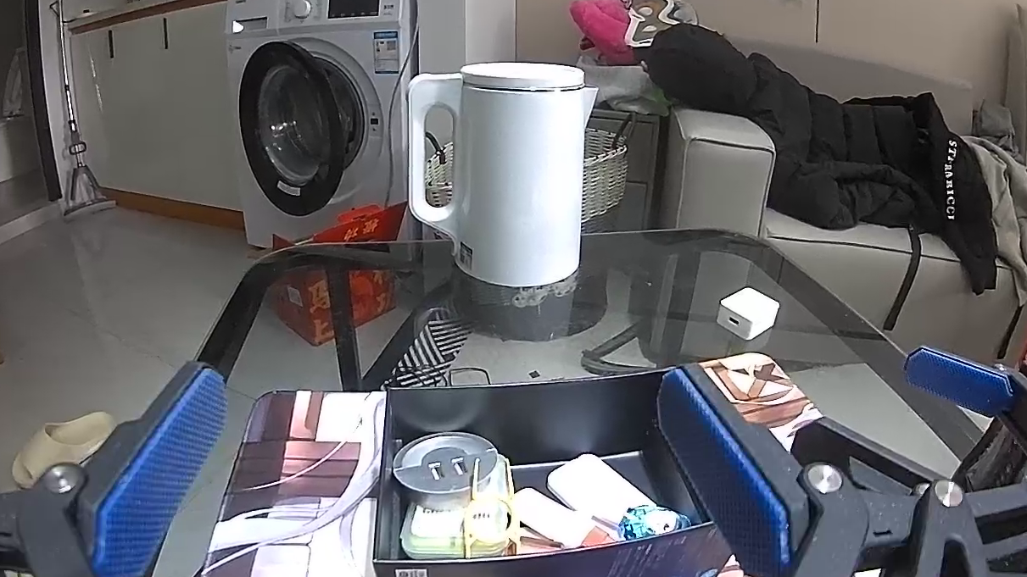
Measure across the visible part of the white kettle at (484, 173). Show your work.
Real span ≈ 18.6 cm
Edge pixels: (407, 170), (583, 179)
Span in the image = √((583 - 407)² + (179 - 170)²) = 176 px
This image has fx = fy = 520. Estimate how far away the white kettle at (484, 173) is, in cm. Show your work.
Distance from the camera = focal length × real span / span in the image = 520 × 18.6 / 176 = 55.0 cm
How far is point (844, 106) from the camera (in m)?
1.04
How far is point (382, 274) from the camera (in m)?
0.58
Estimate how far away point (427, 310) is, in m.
0.50
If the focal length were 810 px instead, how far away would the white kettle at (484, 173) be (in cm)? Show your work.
Distance from the camera = focal length × real span / span in the image = 810 × 18.6 / 176 = 85.6 cm
